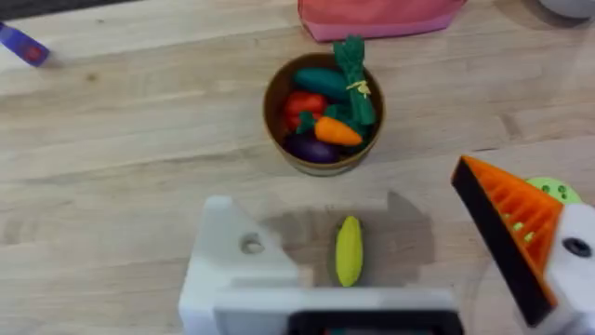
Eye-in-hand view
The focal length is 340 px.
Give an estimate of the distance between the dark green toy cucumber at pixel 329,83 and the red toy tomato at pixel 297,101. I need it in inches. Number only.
2.0

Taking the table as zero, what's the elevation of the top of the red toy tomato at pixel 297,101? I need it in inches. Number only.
2.3

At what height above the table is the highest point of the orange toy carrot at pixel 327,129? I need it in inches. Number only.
3.3

